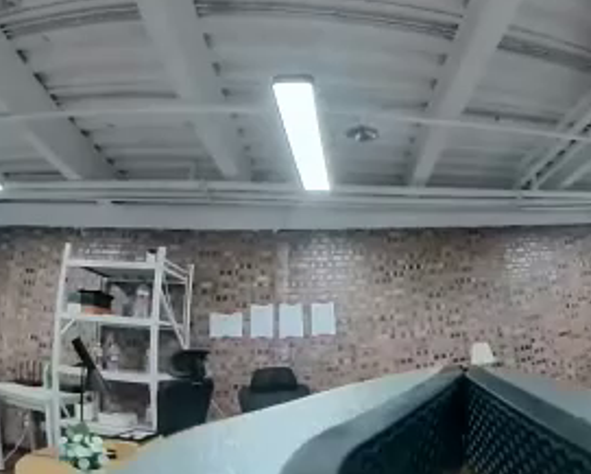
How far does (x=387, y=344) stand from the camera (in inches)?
115.46

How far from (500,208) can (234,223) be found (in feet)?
9.114

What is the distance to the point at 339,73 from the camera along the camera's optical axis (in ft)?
7.074

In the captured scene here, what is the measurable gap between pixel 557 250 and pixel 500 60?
2.465m

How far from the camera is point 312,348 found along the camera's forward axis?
3.024 m

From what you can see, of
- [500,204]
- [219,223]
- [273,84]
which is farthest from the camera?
[219,223]

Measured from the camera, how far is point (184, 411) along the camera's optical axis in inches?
78.09

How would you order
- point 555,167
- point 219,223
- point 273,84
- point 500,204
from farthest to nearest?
point 219,223, point 500,204, point 555,167, point 273,84

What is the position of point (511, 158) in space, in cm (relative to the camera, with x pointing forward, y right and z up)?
(275.5, 208.5, 79.8)

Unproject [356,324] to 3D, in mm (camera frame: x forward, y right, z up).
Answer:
(3031, 514, -801)

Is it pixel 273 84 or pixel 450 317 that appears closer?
pixel 273 84

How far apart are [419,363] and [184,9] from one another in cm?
313.3

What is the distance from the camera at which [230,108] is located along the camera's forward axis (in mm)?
2035

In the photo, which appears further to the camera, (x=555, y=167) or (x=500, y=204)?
(x=500, y=204)

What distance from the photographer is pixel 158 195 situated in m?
3.376

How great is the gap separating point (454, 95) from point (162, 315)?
286.8cm

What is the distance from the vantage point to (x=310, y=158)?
2124 mm

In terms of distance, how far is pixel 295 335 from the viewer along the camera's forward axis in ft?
10.101

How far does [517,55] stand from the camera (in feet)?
5.319

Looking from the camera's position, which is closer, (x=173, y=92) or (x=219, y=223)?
(x=173, y=92)

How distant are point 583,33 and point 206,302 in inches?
146.02

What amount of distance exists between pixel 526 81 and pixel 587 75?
49.0cm

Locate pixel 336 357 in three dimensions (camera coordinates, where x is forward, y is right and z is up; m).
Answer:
(2.971, 0.314, -1.068)
